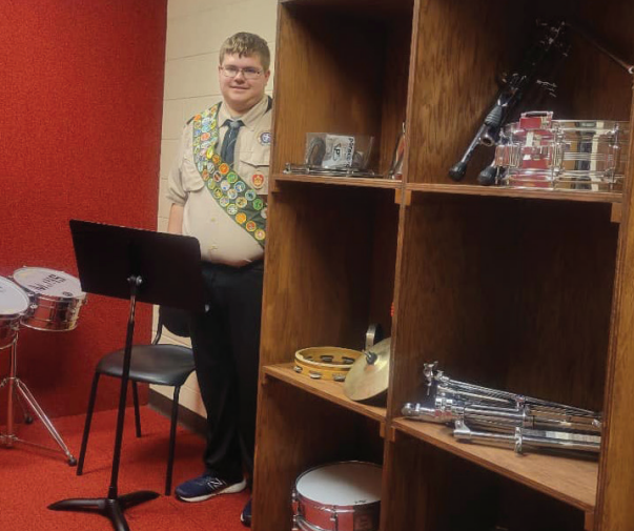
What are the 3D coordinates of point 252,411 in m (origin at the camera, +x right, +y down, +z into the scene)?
(-0.23, 0.53, 2.67)

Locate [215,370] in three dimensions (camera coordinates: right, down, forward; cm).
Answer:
(-38, 40, 279)

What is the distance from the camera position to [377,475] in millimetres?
2262

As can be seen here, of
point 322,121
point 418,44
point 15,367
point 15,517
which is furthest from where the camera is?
point 15,367

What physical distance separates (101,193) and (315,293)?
5.91 feet

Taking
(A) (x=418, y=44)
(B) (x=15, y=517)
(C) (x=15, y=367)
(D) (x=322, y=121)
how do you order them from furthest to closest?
(C) (x=15, y=367) > (B) (x=15, y=517) > (D) (x=322, y=121) > (A) (x=418, y=44)

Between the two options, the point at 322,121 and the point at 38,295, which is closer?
the point at 322,121

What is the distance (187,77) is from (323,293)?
1774 millimetres

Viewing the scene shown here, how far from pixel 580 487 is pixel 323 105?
1.29 metres

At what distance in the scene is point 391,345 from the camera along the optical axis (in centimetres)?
172

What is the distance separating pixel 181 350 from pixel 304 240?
1.22m

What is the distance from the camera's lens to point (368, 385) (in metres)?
1.85

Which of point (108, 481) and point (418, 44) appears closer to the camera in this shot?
point (418, 44)

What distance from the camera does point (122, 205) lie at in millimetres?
3713

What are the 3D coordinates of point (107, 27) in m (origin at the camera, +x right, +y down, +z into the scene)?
(-1.01, -1.14, 3.55)

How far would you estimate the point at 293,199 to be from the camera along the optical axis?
7.07ft

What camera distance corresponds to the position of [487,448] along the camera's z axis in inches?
62.0

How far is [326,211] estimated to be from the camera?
224 cm

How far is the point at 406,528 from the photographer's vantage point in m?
1.80

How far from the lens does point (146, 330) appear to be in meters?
3.92

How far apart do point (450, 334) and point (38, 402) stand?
2.46m

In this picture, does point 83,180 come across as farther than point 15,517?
Yes

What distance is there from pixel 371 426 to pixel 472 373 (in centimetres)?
64
